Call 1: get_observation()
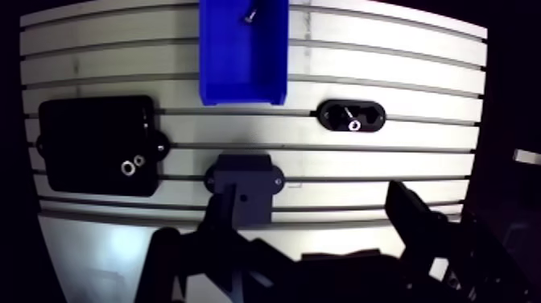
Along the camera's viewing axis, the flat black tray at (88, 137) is 0.421 meters out.
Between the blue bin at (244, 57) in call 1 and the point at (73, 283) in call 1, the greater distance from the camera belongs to the point at (73, 283) in call 1.
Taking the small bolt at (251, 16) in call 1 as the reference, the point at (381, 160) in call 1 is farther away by 0.080 meters.
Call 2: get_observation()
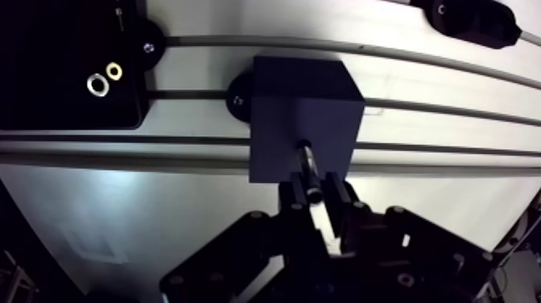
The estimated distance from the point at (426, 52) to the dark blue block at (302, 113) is 0.142 meters.
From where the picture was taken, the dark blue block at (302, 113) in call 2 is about 0.196 meters away.
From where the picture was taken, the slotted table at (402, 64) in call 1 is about 0.416 meters away.
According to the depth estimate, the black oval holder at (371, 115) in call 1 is 0.406 meters from the camera.
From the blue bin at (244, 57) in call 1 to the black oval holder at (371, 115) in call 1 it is 0.192 meters.
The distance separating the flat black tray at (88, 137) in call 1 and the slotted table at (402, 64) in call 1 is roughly 0.488 meters.
